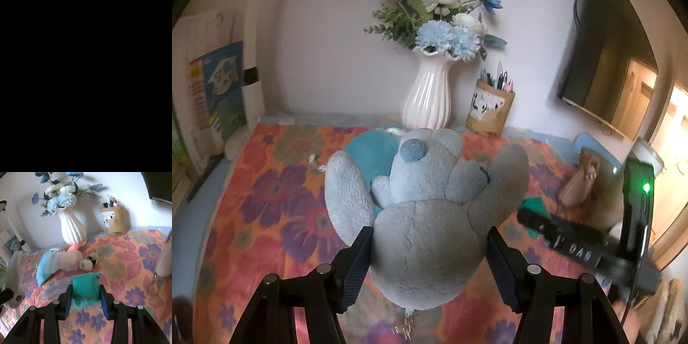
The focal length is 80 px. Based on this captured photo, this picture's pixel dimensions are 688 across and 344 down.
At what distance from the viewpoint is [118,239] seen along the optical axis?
28.0cm

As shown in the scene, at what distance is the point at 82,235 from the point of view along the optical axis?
0.972 ft

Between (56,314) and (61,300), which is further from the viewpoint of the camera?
(61,300)

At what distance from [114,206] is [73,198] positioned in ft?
0.509

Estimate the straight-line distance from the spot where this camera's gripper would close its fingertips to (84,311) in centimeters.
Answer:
4.9

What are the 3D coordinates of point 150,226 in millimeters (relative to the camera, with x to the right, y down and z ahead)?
(339, -181, 310)

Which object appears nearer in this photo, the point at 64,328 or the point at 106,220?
the point at 64,328

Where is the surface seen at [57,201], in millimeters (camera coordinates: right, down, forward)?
(-90, -188, 209)

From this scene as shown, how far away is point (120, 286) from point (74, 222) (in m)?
0.247

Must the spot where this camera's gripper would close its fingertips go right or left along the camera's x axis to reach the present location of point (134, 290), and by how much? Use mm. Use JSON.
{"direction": "right", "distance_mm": 93}

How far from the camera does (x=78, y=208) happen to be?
33.5 centimetres

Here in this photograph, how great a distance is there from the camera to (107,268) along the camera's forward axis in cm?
19.3

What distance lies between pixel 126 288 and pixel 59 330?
15.4 cm

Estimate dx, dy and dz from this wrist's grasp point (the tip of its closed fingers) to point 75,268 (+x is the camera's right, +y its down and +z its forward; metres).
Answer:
(-0.028, -0.022, 0.083)

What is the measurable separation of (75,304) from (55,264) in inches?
5.86

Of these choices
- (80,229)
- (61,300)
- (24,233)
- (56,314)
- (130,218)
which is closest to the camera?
(56,314)

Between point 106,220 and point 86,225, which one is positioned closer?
point 106,220

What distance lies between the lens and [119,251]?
0.754 feet

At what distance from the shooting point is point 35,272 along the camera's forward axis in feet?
0.966

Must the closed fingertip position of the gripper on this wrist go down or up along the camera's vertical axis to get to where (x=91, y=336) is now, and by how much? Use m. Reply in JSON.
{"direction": "down", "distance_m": 0.075}

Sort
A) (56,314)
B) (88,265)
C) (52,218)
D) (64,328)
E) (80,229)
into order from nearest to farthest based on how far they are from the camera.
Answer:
(56,314), (64,328), (88,265), (80,229), (52,218)

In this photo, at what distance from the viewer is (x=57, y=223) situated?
1.278 ft

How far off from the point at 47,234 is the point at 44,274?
0.306m

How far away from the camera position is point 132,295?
0.120 m

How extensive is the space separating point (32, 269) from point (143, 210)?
2.031 feet

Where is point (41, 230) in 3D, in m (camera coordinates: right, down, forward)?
(-0.264, -0.172, 0.418)

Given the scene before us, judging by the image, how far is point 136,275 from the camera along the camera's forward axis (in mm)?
150
